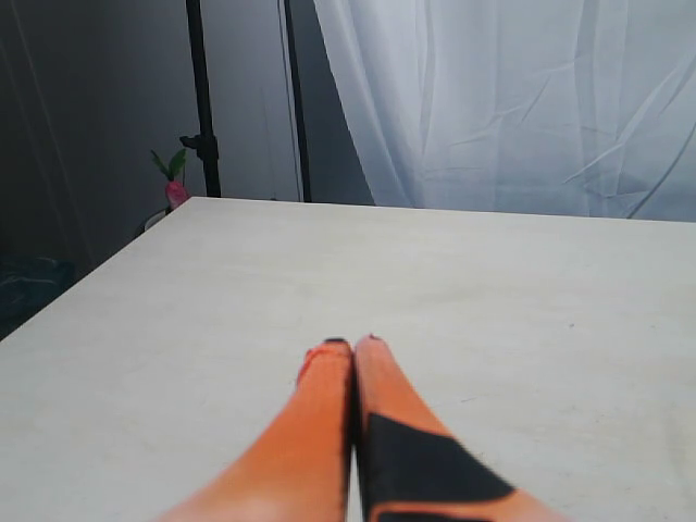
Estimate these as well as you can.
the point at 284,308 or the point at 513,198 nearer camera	The point at 284,308
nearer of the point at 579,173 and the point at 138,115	The point at 579,173
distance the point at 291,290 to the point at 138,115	91 centimeters
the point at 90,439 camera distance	37 centimeters
